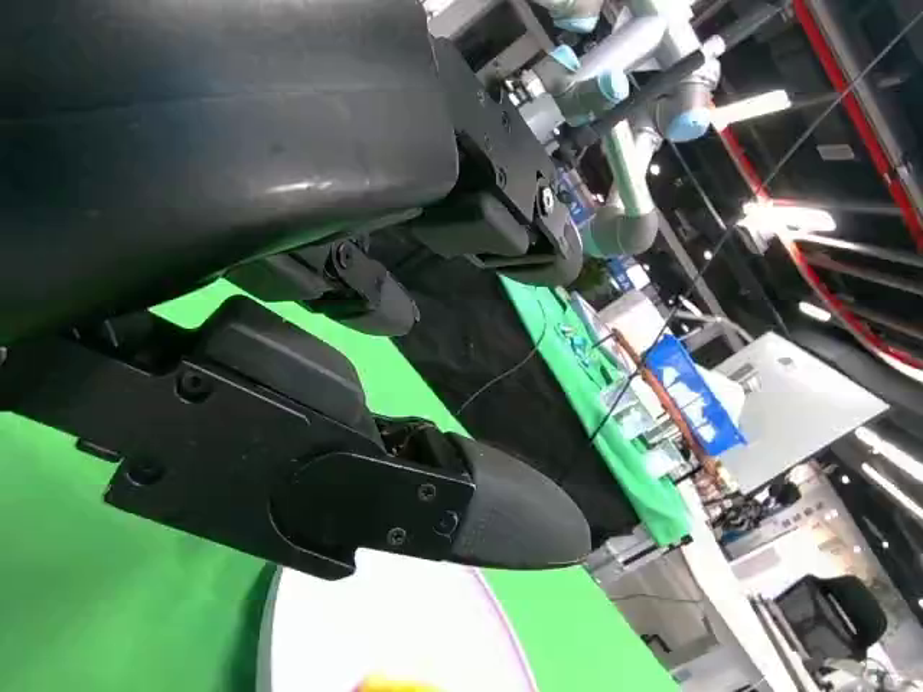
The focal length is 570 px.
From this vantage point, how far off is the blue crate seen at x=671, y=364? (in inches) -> 40.7 in
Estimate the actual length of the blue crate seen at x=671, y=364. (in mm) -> 224 mm
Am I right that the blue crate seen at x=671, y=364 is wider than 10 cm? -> no
